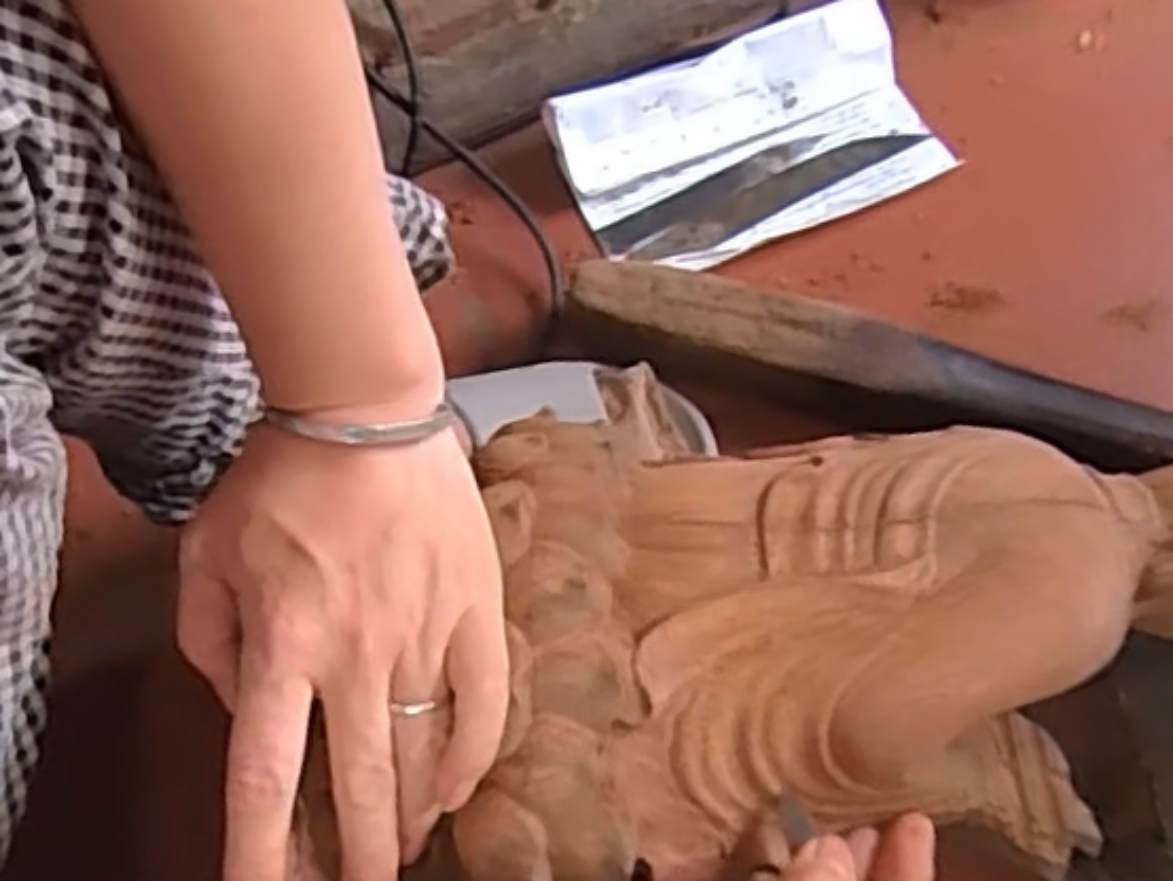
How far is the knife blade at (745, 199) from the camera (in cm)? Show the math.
Edges: (595, 234), (936, 142)
True span: about 21.1 cm
Apparent span = sqrt((936 - 595)^2 + (234 - 142)^2) = 353 px
Focal length: about 1220 px
Depth = focal length * true span / apparent span = 1220 * 21.1 / 353 = 72.9 cm
